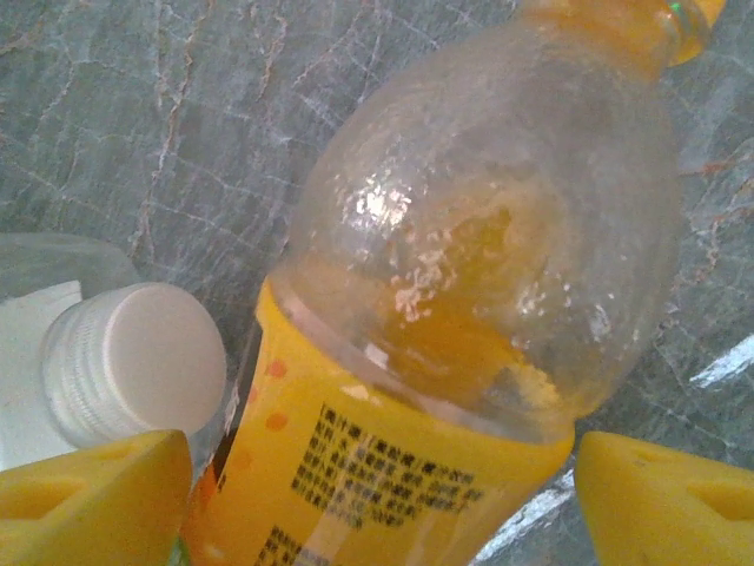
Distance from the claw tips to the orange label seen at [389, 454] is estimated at 3 centimetres.
